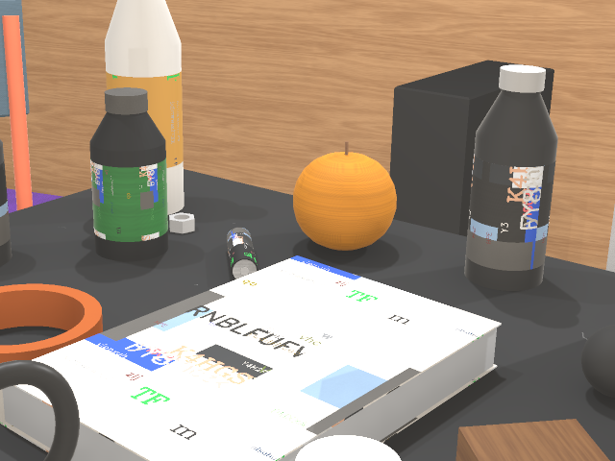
Operator: depth of the book located at 260,370
I need it in inches. A rough figure will do. Just the number.
Robot: 20
Operator: depth of the nut located at 182,223
I need it in inches. A rough figure will do. Just the number.
Robot: 31
Operator: depth of pixel 243,270
I need it in inches. A rough figure will do. Just the number.
Robot: 27
